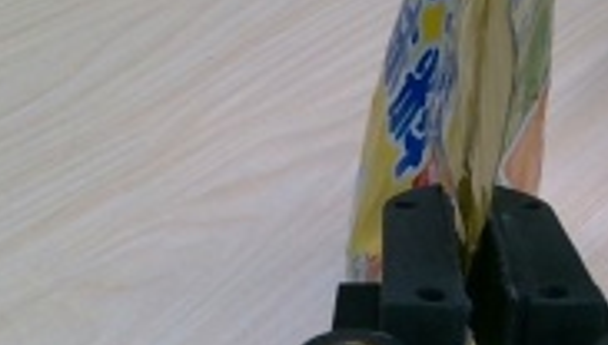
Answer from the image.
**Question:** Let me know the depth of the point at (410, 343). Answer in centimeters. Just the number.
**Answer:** 7.9

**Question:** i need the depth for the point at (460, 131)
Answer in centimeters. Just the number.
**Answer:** 10.2

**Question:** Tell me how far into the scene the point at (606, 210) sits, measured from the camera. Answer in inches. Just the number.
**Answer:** 10.8

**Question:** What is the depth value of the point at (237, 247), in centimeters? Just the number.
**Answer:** 27.2

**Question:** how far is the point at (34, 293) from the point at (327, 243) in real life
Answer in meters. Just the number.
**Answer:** 0.103

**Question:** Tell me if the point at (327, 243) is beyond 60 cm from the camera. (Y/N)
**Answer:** N

